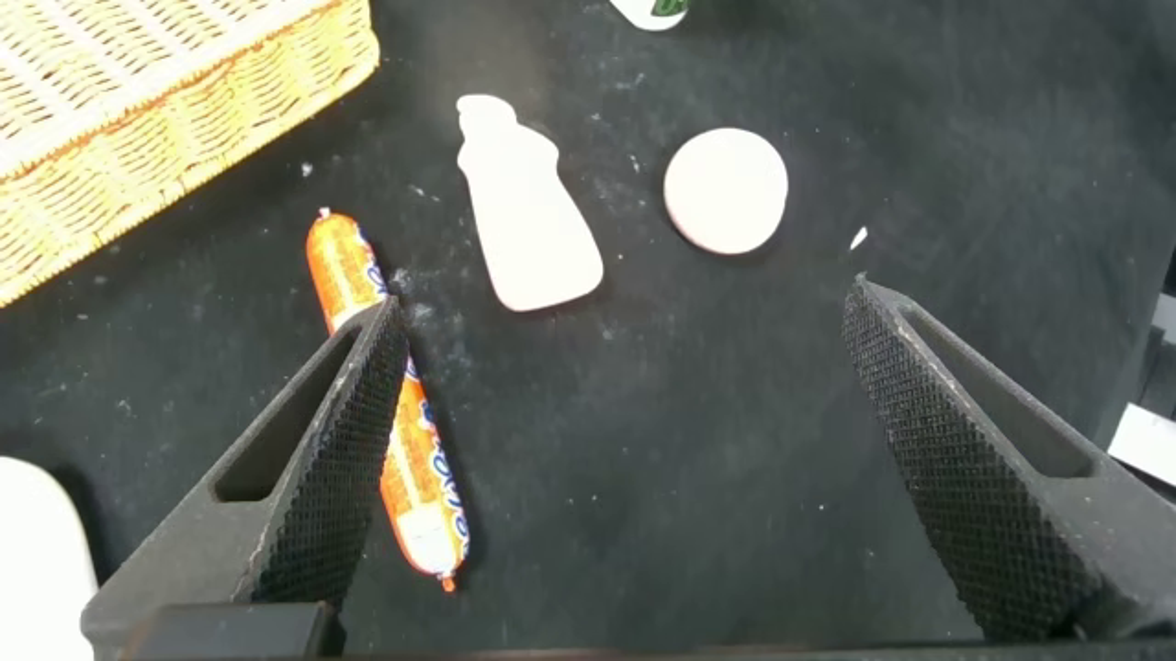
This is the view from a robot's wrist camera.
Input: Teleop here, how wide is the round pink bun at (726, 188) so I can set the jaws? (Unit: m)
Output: 0.067m
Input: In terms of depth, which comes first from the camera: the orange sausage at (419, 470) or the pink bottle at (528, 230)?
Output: Closer: the orange sausage
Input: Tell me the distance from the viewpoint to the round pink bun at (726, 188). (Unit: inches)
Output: It's about 12.5in away.
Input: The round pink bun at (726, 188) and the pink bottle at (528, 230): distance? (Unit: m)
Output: Roughly 0.112m.
